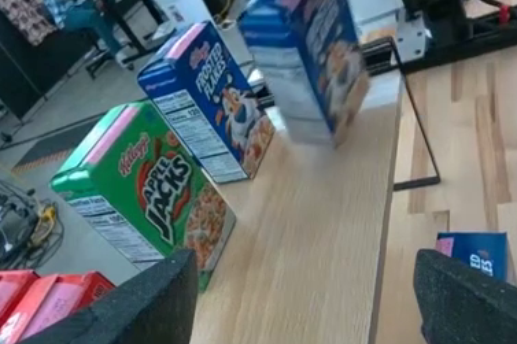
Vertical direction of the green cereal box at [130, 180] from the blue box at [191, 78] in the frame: down
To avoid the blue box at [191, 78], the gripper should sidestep right.
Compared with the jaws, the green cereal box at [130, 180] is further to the left in the image.
